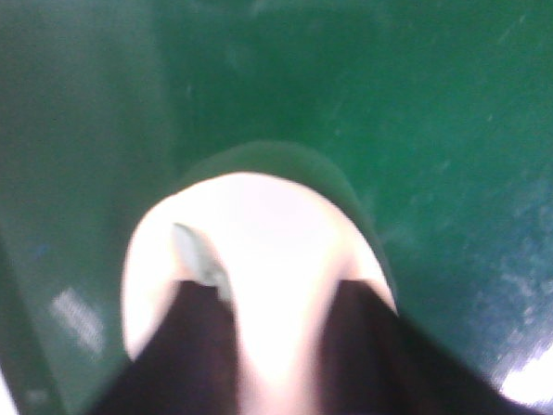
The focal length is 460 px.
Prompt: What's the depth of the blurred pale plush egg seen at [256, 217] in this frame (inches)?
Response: It's roughly 4.9 in from the lens.

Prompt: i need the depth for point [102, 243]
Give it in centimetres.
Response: 16.2 cm from the camera.

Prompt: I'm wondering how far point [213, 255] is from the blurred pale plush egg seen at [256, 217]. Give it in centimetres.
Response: Around 1.5 cm, point to point.

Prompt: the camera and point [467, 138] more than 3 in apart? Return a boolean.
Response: true

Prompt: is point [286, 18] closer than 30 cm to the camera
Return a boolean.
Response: true

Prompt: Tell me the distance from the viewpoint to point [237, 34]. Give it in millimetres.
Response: That's 130 mm.

